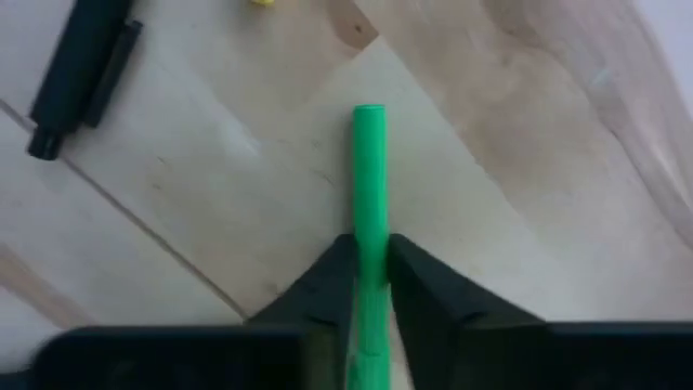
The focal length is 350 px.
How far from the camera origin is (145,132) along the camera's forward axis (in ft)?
0.289

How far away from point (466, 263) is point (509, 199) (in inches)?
0.90

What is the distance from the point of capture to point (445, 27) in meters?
0.087

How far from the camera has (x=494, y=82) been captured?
3.63 inches

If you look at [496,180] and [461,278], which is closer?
[461,278]

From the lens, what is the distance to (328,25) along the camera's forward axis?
8.5 cm

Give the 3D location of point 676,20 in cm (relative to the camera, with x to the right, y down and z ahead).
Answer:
(8.7, -4.6, 9.2)

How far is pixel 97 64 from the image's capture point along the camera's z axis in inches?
3.22

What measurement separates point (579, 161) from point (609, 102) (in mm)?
17

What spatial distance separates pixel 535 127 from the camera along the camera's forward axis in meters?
0.097

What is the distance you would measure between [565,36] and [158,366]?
11.1cm

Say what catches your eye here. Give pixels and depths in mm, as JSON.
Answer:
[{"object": "green pen", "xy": [369, 172], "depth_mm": 91}]

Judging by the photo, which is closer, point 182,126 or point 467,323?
point 467,323

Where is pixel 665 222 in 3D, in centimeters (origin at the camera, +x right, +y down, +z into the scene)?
(10.1, 0.9, 10.9)

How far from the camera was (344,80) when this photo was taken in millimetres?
89

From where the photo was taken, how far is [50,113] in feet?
0.267

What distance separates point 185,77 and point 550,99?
3.74 inches
